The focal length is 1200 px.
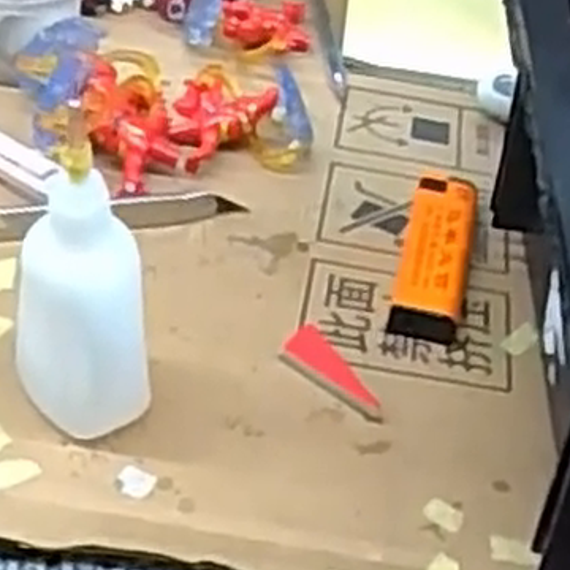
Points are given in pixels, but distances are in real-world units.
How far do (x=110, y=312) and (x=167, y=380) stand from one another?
51 mm

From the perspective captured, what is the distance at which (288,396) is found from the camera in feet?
1.210

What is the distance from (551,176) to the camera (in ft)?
1.058

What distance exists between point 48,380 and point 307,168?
0.161 meters

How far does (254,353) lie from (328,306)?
0.118ft

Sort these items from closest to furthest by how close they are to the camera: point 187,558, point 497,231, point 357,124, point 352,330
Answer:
point 187,558 < point 352,330 < point 497,231 < point 357,124

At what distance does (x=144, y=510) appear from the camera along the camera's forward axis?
0.332 meters

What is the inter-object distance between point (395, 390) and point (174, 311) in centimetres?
7.7

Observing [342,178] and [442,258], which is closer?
[442,258]

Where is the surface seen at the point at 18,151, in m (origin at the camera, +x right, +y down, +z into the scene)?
(-0.097, -0.049, 0.436)

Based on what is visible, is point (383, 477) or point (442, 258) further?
point (442, 258)

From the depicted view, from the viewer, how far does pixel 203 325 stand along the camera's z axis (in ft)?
1.286

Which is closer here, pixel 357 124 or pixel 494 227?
pixel 494 227

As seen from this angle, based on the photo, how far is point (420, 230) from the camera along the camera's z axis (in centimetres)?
42.4

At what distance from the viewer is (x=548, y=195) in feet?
1.037

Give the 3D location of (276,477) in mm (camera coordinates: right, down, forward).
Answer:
(-2, 55, 347)

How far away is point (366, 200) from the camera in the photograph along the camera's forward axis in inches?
18.00

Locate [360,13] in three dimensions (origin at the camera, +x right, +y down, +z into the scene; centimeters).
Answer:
(3.8, -13.8, 60.2)

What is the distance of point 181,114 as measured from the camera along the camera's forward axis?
487 mm

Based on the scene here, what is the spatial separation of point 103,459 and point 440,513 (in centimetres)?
9.7

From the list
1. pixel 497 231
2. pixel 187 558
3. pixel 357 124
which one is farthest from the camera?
pixel 357 124

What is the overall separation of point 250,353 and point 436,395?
6.0 cm

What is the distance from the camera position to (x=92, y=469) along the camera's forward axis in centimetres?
34.1
